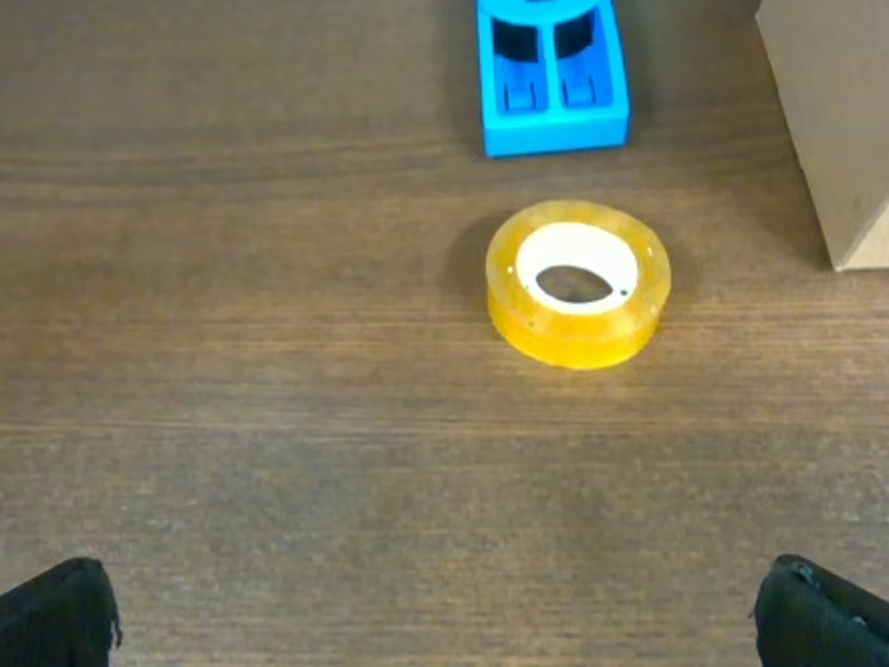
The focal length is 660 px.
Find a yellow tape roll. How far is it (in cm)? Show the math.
Pixel: (577, 234)
Edges: (488, 285), (670, 285)
Size in pixels = 670 − 488 = 182 px
Physical size ≈ 5.5 cm
Depth = focal length × physical size ÷ size in pixels = 660 × 5.5 ÷ 182 = 19.9 cm
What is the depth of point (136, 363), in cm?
22.6
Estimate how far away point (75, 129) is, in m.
0.287
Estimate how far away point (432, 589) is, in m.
0.181
